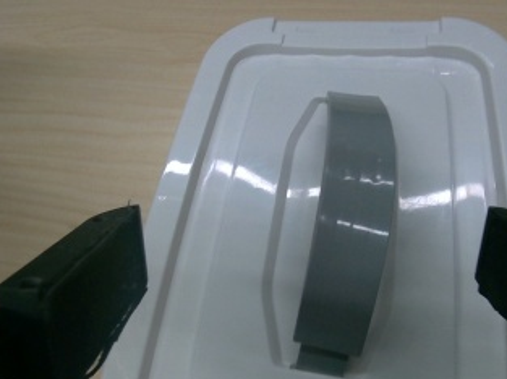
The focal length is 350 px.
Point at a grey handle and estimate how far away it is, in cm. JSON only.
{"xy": [352, 219], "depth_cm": 11.2}
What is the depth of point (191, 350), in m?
0.150
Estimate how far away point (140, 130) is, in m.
0.203
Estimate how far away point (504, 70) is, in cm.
17.3
